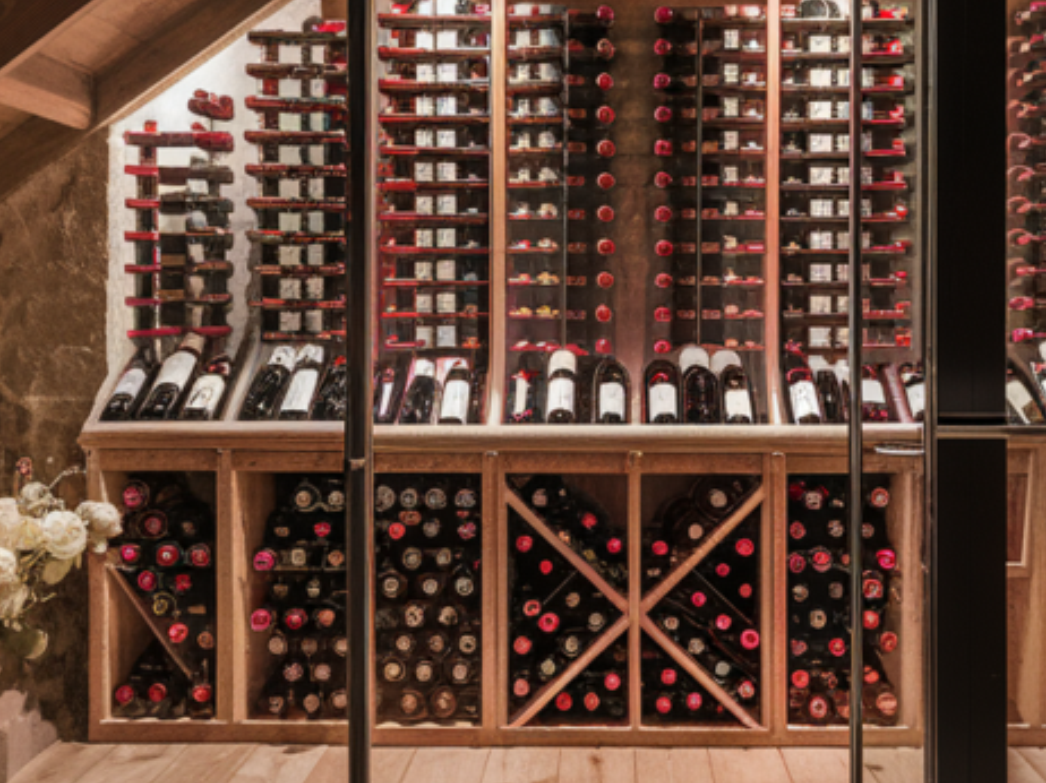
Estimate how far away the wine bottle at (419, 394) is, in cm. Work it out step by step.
Edges: (427, 356), (413, 424)
Real size ≈ 21.6 cm
Size in pixels = √((427 - 413)² + (424 - 356)²) = 69 px
Focal length ≈ 1110 px
Distance = focal length · real size / size in pixels = 1110 · 21.6 / 69 = 347.5 cm
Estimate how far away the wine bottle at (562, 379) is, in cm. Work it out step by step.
Edges: (561, 347), (560, 424)
Real size ≈ 23.6 cm
Size in pixels = √((561 - 560)² + (424 - 347)²) = 77 px
Distance = focal length · real size / size in pixels = 1110 · 23.6 / 77 = 340.2 cm
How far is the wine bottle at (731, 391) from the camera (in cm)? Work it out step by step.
Edges: (726, 348), (741, 424)
Real size ≈ 23.8 cm
Size in pixels = √((741 - 726)² + (424 - 348)²) = 77 px
Distance = focal length · real size / size in pixels = 1110 · 23.8 / 77 = 343.1 cm
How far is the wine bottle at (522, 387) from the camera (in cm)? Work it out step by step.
Edges: (526, 352), (523, 424)
Real size ≈ 22.7 cm
Size in pixels = √((526 - 523)² + (424 - 352)²) = 72 px
Distance = focal length · real size / size in pixels = 1110 · 22.7 / 72 = 350.0 cm
